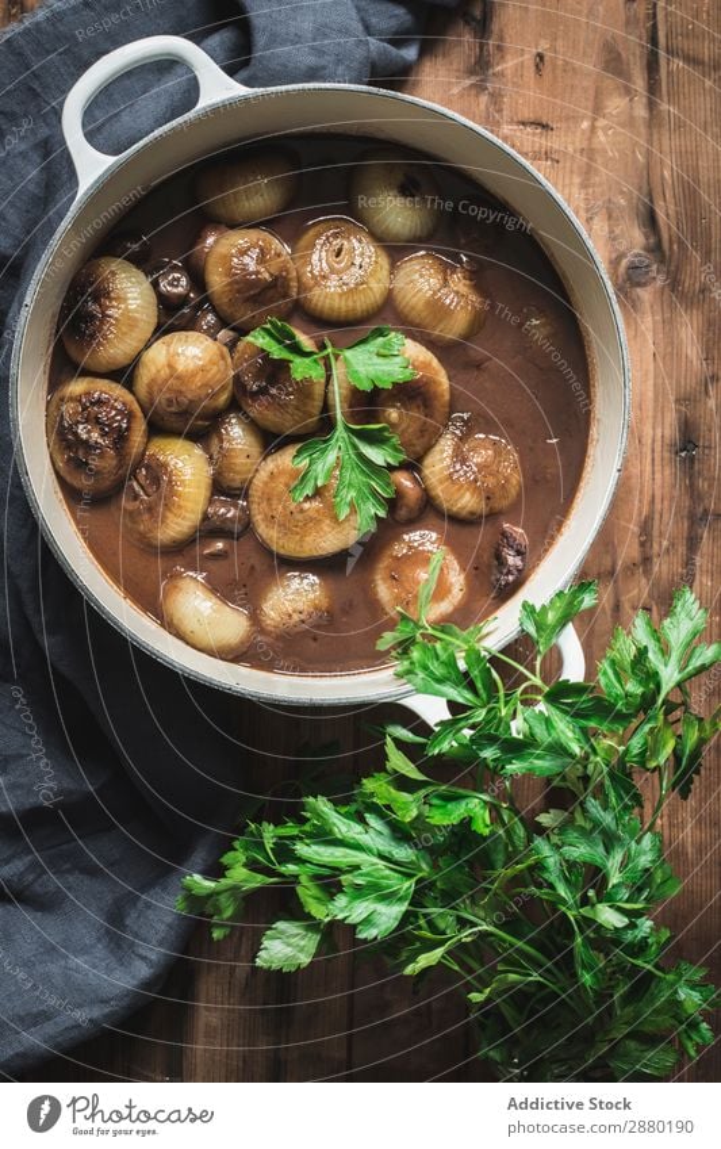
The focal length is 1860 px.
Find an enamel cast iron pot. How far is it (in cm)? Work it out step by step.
Position in the image: (288, 118)
Edge pixels: (88, 69), (580, 676)
Span in the image = √((580 − 88)² + (676 − 69)²) = 781 px
True span ≈ 34.6 cm
Distance = focal length × true span ÷ span in the image = 1860 × 34.6 ÷ 781 = 82.4 cm
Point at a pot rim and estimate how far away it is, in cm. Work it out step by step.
Position in the image: (345, 678)
Edge pixels: (264, 700), (356, 88)
Span in the image = √((356 − 264)² + (700 − 88)²) = 619 px
True span ≈ 26.7 cm
Distance = focal length × true span ÷ span in the image = 1860 × 26.7 ÷ 619 = 80.2 cm
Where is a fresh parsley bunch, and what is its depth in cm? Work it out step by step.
Position in the image: (503, 861)
Edge pixels: (406, 971), (702, 613)
Span in the image = √((702 − 406)² + (971 − 613)²) = 465 px
True span ≈ 20.1 cm
Distance = focal length × true span ÷ span in the image = 1860 × 20.1 ÷ 465 = 80.4 cm
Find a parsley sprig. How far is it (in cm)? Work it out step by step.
Position in the image: (345, 436)
Edge pixels: (329, 341), (367, 531)
Span in the image = √((367 − 329)² + (531 − 341)²) = 194 px
True span ≈ 8.3 cm
Distance = focal length × true span ÷ span in the image = 1860 × 8.3 ÷ 194 = 79.6 cm
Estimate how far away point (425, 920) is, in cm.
80.9
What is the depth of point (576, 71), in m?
0.900
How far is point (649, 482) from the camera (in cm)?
90.5
